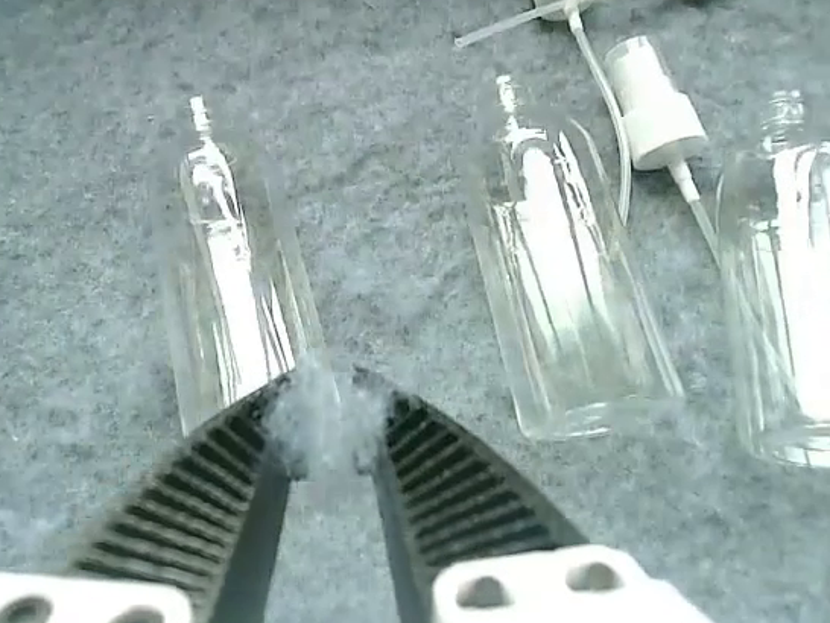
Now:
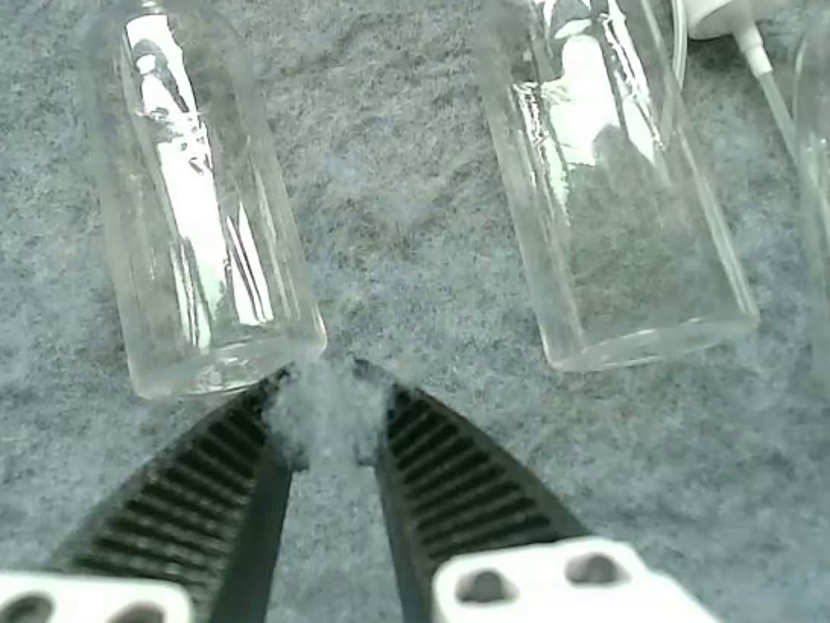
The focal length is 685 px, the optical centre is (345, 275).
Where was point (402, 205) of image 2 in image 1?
[402, 300]
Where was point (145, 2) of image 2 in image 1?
[201, 136]
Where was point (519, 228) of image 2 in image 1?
[497, 321]
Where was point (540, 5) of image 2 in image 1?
[510, 144]
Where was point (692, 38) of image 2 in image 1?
[636, 169]
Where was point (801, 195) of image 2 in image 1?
[725, 298]
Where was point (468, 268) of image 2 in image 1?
[457, 353]
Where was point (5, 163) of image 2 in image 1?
[76, 257]
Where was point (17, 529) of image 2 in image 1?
hidden
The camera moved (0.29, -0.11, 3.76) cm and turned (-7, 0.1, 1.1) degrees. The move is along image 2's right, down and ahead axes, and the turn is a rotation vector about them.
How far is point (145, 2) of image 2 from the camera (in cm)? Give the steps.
Match in image 1: (201, 136)
Lens distortion: small
With the camera's turn undone = (201, 136) rotated by (7, -0.1, -1.1) degrees = (191, 49)
Disparity in y = 49 - 2 = 47 px
Pixels from centre = 49 - 275 = -226 px
Depth = (focal length * move down - pixels from centre * move ahead) / disparity = (685 * (-0.11) - (-226) * 3.76) / 47 = (-75.35 - (-849.76)) / 47 = 774.41 / 47 = 16.5 cm
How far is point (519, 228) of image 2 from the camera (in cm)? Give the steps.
Match in image 1: (497, 321)
Lens distortion: small
With the camera's turn undone = (497, 321) rotated by (7, -0.1, -1.1) degrees = (496, 234)
Disparity in x = 496 - 519 = -23 px
Pixels from centre = 496 - 345 = 151 px
Depth = (focal length * move right - pixels from centre * move ahead) / disparity = (685 * 0.29 - 151 * 3.76) / (-23) = (198.65 - 567.76) / (-23) = -369.11 / (-23) = 16.0 cm
